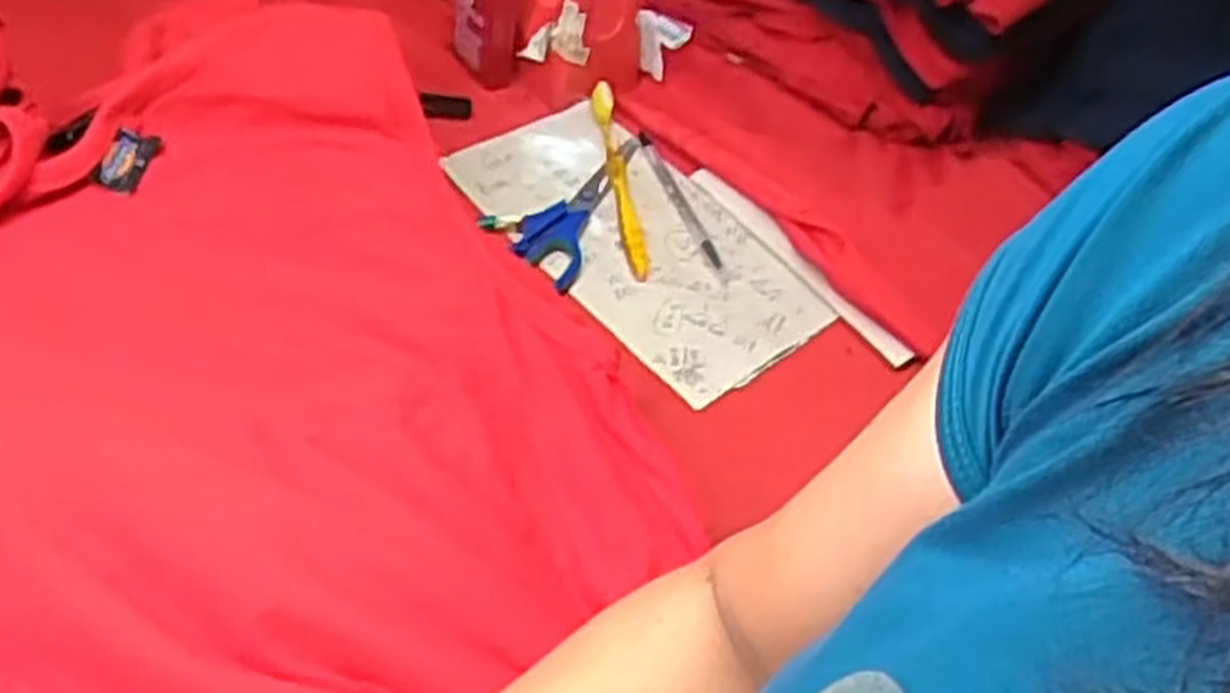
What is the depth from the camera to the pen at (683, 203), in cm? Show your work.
Edges: (638, 133), (720, 270)
Physical span parallel to the image plane ≈ 11.0 cm
Apparent span = √((720 - 638)² + (270 - 133)²) = 160 px
Focal length ≈ 1090 px
Depth = focal length · physical span / apparent span = 1090 · 11.0 / 160 = 74.9 cm
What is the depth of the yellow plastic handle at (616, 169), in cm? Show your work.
Edges: (597, 82), (642, 281)
Physical span parallel to the image plane ≈ 14.1 cm
Apparent span = √((642 - 597)² + (281 - 82)²) = 204 px
Depth = focal length · physical span / apparent span = 1090 · 14.1 / 204 = 75.3 cm
